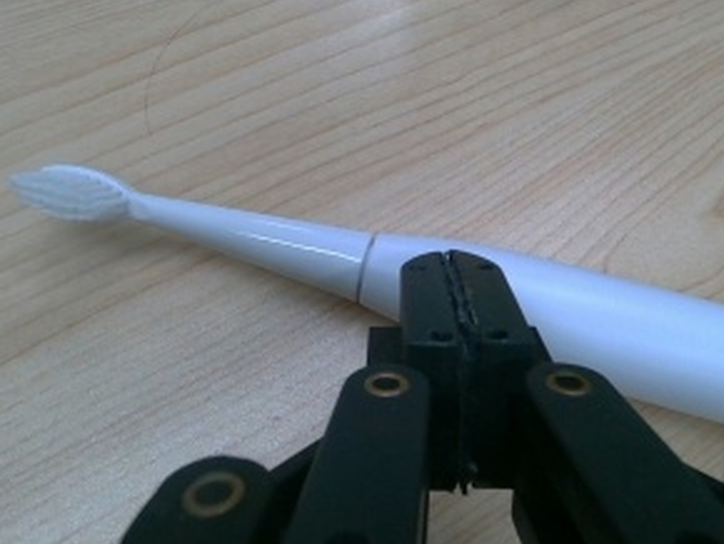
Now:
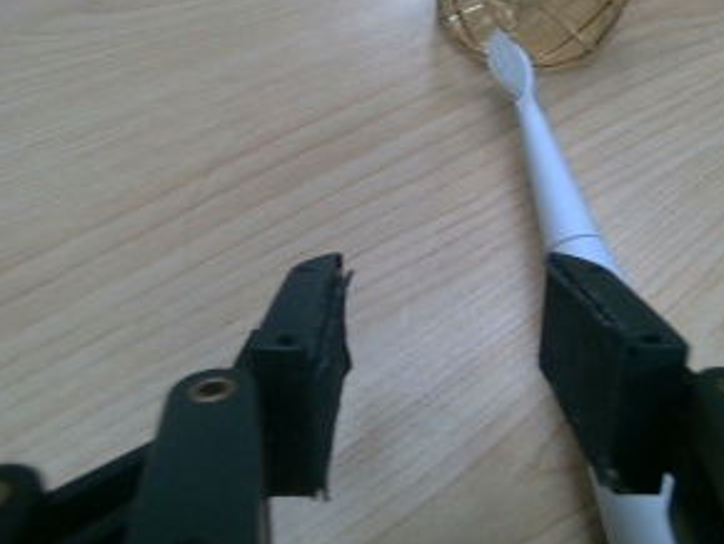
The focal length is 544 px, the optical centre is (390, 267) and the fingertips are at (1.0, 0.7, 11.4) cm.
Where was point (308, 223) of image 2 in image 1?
[280, 93]
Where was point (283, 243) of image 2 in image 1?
[253, 111]
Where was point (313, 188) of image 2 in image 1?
[287, 60]
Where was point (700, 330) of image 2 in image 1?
[688, 213]
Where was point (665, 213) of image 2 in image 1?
[656, 101]
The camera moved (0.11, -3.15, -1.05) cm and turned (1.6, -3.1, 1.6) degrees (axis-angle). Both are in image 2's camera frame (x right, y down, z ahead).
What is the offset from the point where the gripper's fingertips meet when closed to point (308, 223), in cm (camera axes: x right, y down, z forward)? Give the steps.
Match in image 1: (280, 93)
Lens distortion: small
Without the rotation = (280, 93) rotated by (-1.6, 3.1, -1.6) degrees = (307, 114)
Disparity in y = 114 - 223 = -109 px
Pixels from centre = 114 - 267 = -153 px
Depth = (focal length × move down - pixels from centre × move ahead) / disparity = (544 × (-3.15) - (-153) × (-1.05)) / (-109) = (-1713.6 - 160.65) / (-109) = -1874.25 / (-109) = 17.2 cm
Right of the camera = (x - centre x) × depth / focal length = (308 - 390) × 17.2 / 544 = -2.6 cm
Down from the camera = (y - centre y) × depth / focal length = (223 - 267) × 17.2 / 544 = -1.4 cm
Offset = (right, down, depth) - fingertips = (-2.6, -1.4, 17.2) - (1.0, 0.7, 11.4) = (-3.6, -2.1, 5.8) cm
Between the fingers? no
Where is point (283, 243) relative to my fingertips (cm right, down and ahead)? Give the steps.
Match in image 1: (253, 111)
Lens distortion: small
Without the rotation = (253, 111) rotated by (-1.6, 3.1, -1.6) degrees = (281, 132)
Disparity in y = 132 - 243 = -111 px
Pixels from centre = 132 - 267 = -135 px
Depth = (focal length × move down - pixels from centre × move ahead) / disparity = (544 × (-3.15) - (-135) × (-1.05)) / (-111) = (-1713.6 - 141.75) / (-111) = -1855.35 / (-111) = 16.7 cm
Right of the camera = (x - centre x) × depth / focal length = (283 - 390) × 16.7 / 544 = -3.3 cm
Down from the camera = (y - centre y) × depth / focal length = (243 - 267) × 16.7 / 544 = -0.7 cm
Offset = (right, down, depth) - fingertips = (-3.3, -0.7, 16.7) - (1.0, 0.7, 11.4) = (-4.3, -1.4, 5.3) cm
Between the fingers? no
